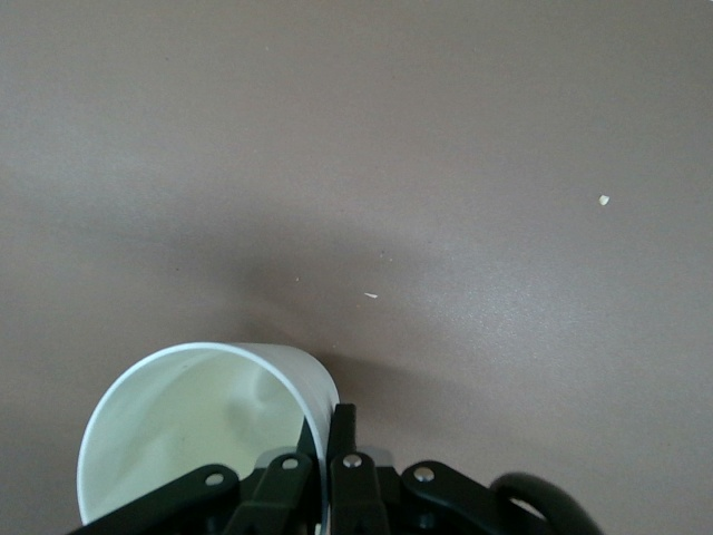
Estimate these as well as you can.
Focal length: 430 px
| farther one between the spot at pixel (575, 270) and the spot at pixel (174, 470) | spot at pixel (575, 270) |
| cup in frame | yes |
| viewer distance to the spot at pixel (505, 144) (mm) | 218 |
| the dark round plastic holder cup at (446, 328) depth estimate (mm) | can't see any dark round plastic holder cup |
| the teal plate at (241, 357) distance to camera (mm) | no teal plate visible |
